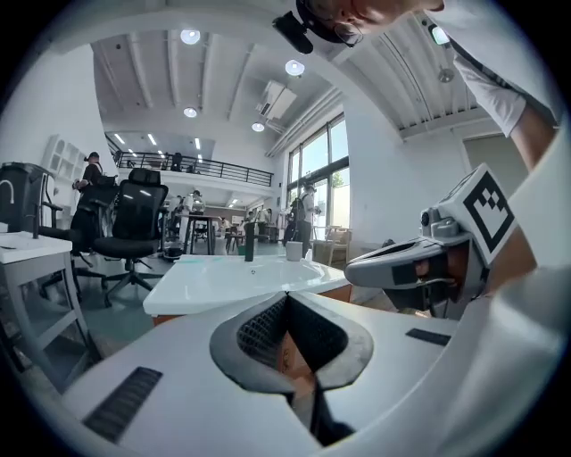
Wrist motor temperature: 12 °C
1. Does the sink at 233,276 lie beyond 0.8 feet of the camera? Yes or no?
Yes
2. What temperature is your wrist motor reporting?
12 °C
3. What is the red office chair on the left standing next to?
The office chair on the left is black, not red, and it stands near another dark chair.
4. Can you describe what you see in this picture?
A fisheye view of a bright, high-ceilinged workspace with a white basin in front, office chairs on the left, people in the background, large windows, and a person leaning in at the upper right beside a device with a black-and-white marker.
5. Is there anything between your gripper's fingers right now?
I can't see any object clearly held between my fingers.
